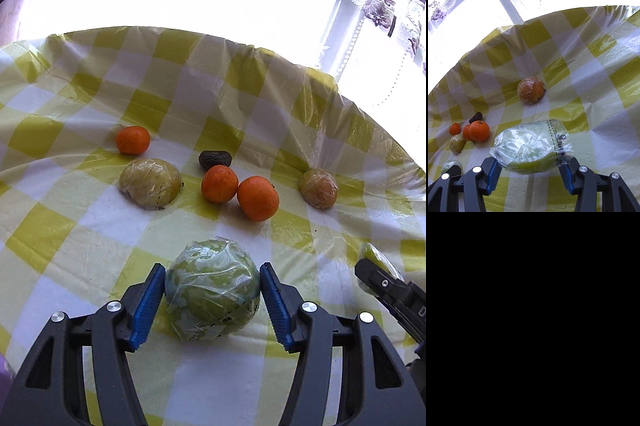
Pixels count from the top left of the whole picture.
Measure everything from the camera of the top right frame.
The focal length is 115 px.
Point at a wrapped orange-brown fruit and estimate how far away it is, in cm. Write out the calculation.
Location: (531, 90)
Edges: (522, 101), (539, 79)
Apparent span = sqrt((539 - 522)^2 + (101 - 79)^2) = 28 px
True span: about 5.6 cm
Depth = focal length * true span / apparent span = 115 * 5.6 / 28 = 23.0 cm
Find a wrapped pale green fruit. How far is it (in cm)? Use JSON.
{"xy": [531, 145], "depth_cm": 8.7}
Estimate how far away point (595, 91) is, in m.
0.141
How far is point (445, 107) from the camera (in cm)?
32.9
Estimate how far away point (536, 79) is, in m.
0.225
